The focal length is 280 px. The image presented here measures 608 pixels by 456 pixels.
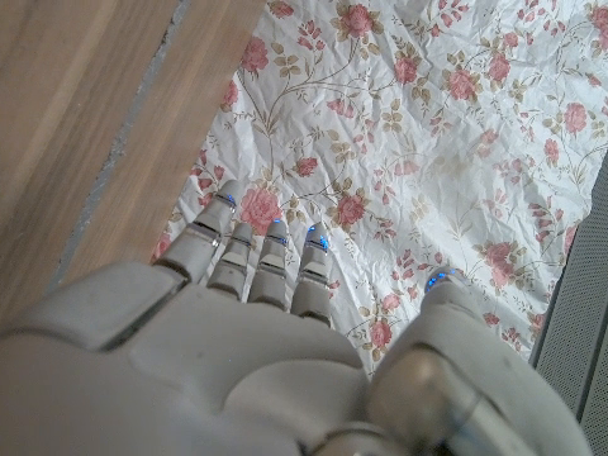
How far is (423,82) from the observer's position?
57.0 centimetres

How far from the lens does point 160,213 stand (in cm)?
42.2

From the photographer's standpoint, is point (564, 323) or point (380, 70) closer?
point (380, 70)

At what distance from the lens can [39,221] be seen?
184 millimetres

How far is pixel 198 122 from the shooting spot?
1.402ft

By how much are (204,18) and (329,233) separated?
36.6 cm

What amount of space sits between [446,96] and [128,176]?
575 millimetres

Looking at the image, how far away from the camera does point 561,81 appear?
638mm

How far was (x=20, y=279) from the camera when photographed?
0.612 ft

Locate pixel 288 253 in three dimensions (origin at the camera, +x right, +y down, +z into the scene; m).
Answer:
(-0.030, 0.046, 0.529)

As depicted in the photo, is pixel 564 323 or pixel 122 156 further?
pixel 564 323

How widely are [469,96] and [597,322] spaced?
1105 mm

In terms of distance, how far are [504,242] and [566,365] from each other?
2.810 feet

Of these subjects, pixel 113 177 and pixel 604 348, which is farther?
pixel 604 348

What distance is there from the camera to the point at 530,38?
615mm

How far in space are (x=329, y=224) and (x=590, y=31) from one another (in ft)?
2.33

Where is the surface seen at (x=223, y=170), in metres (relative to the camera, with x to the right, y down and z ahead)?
(-0.144, -0.095, 0.507)

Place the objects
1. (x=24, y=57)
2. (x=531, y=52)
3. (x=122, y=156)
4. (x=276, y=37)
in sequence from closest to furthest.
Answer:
(x=24, y=57) → (x=122, y=156) → (x=276, y=37) → (x=531, y=52)

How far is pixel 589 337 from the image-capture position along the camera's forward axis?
1.09m

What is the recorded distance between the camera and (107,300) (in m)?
0.06

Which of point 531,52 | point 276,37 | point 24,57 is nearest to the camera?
point 24,57

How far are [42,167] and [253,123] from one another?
0.39 meters

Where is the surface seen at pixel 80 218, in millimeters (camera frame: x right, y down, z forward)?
(-184, -7, 229)
